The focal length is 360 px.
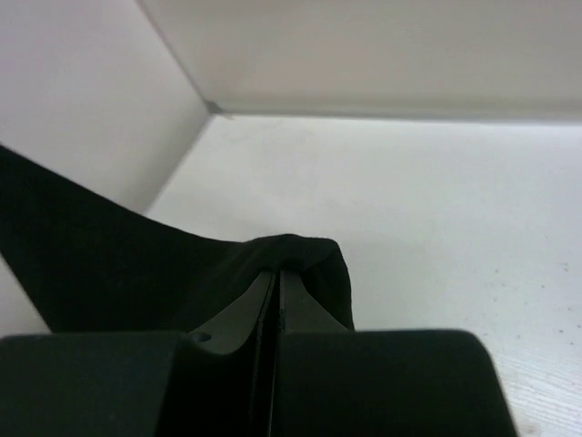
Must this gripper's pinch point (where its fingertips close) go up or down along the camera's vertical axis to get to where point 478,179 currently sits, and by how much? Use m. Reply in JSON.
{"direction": "up", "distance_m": 0.084}

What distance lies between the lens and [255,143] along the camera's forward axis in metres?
0.797

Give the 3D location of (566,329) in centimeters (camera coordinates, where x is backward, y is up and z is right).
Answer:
(-40.3, -12.2, 31.3)

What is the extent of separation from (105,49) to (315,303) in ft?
2.715

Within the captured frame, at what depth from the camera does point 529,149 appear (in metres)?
0.544

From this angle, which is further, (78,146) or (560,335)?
(78,146)

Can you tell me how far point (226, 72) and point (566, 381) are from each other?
803 mm

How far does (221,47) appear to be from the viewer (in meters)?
0.750

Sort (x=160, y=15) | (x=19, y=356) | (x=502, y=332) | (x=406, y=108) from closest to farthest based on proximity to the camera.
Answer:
(x=19, y=356) → (x=502, y=332) → (x=406, y=108) → (x=160, y=15)

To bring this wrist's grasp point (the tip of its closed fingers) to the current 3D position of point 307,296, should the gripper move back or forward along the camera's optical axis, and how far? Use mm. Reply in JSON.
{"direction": "back", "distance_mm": 45}

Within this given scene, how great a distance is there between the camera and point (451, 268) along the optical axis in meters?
0.488

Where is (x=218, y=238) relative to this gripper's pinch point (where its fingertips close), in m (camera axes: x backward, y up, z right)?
(-0.528, -0.012, -0.135)

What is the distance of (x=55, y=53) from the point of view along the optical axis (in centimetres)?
64.9

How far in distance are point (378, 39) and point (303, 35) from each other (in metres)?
0.139

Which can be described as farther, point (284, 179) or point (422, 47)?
point (284, 179)

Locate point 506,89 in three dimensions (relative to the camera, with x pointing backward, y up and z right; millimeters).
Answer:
(-560, 209, 340)

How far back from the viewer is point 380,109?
2.299ft

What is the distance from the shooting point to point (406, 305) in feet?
1.585

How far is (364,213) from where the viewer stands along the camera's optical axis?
59.0 cm

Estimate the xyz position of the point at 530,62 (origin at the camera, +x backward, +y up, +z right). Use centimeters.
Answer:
(-51.0, 23.0, 34.4)

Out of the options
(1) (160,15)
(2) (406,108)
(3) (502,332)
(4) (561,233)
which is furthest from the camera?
(1) (160,15)

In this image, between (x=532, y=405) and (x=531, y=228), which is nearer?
(x=532, y=405)

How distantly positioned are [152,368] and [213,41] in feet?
2.714

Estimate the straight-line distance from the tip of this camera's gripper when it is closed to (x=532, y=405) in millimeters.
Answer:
390

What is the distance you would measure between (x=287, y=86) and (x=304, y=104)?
0.052m

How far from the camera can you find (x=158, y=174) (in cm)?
90.0

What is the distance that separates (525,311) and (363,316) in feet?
0.646
